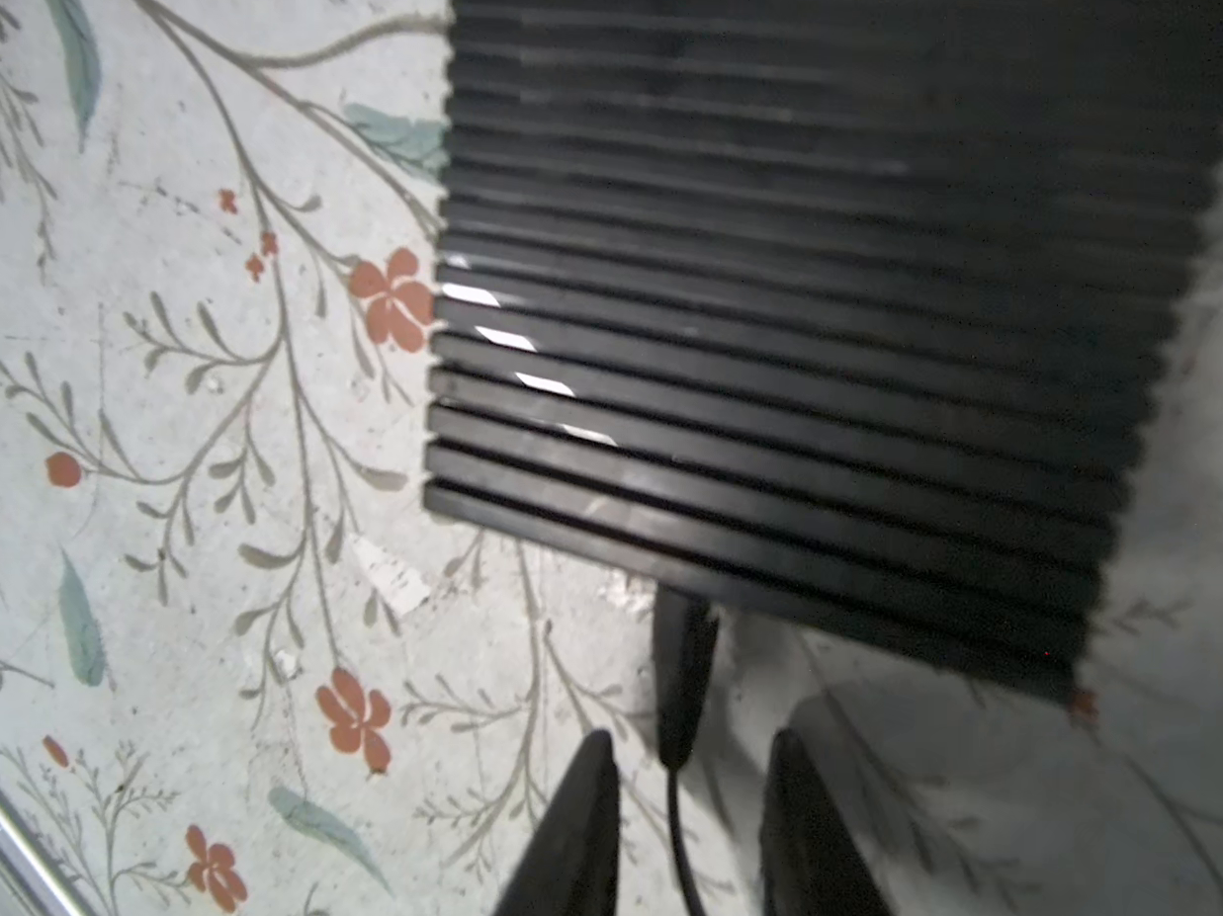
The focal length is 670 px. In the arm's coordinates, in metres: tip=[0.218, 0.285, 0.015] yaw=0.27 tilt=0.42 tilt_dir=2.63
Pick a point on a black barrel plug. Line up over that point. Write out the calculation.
Black barrel plug: pixel (685, 683)
Going straight down, the gripper lands at: (689, 756)
Gap right in the image ≈ 0.000 m
Gap up in the image ≈ 0.012 m
Image right, in the arm's axes = (cos(yaw), sin(yaw)) = (cos(0.27), sin(0.27)) = (0.964, 0.267)
Image up, in the arm's axes = (-sin(yaw), cos(yaw)) = (-0.267, 0.964)
Move = gap right × image right + gap up × image up = 0.000 × (0.964, 0.267) + 0.012 × (-0.267, 0.964) = (-0.003, 0.012) m
Goal = tip + move = (0.218, 0.285) + (-0.003, 0.012) = (0.215, 0.297) m
Distance to move = √((-0.003)² + 0.012²) = 0.012 m
Lined up before the move (within 0.02 m)? 0.012 < 0.02, so yes
